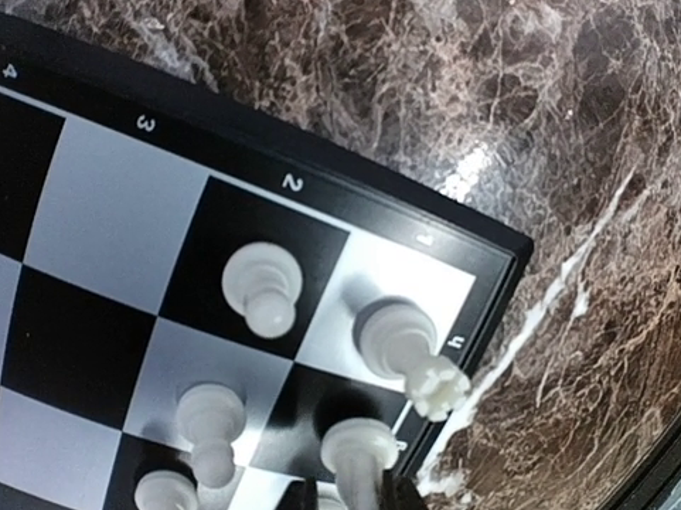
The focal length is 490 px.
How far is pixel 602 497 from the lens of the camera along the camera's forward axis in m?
0.180

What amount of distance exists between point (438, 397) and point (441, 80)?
0.076m

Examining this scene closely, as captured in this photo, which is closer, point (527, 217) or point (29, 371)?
point (29, 371)

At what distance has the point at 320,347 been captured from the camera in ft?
0.351

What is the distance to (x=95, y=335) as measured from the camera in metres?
0.094

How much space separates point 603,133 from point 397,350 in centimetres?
9.3

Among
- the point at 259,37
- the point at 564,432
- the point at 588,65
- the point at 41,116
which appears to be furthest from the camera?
the point at 564,432

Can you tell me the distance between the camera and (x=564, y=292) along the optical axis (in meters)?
0.141

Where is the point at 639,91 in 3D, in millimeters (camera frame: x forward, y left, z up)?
(129, -96, 52)

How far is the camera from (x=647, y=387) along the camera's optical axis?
0.544ft

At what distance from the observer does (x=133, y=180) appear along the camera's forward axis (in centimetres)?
8.9

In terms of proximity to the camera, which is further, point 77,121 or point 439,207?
point 439,207

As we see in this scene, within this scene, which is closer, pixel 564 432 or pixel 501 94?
pixel 501 94

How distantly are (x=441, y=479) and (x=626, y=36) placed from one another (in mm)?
156

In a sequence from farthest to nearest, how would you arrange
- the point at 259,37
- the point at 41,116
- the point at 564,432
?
the point at 564,432 → the point at 259,37 → the point at 41,116

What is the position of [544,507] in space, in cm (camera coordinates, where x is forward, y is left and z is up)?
(17.0, -8.4, -10.4)

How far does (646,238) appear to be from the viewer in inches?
5.69

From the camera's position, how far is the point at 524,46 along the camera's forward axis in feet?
0.383

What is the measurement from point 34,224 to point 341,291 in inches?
2.63

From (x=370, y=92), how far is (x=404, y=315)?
2.06 inches

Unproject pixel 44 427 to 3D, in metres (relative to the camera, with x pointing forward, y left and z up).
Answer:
(0.096, 0.070, -0.041)

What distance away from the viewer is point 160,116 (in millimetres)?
87

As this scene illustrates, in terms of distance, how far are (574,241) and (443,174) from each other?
0.050 m
